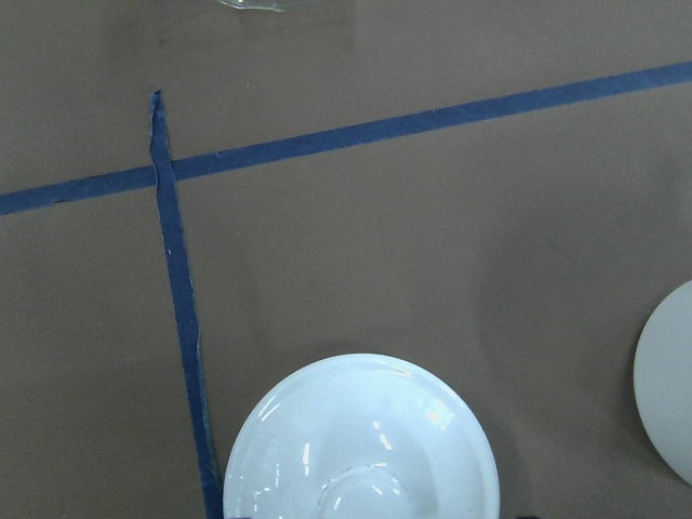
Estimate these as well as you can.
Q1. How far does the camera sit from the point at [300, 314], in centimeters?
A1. 22.0 centimeters

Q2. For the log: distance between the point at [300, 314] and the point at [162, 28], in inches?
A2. 6.0 inches

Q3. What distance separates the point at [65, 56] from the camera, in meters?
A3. 0.238 meters

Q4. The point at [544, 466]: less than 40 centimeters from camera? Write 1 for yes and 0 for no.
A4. 1

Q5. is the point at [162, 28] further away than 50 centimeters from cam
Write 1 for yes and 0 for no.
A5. 0

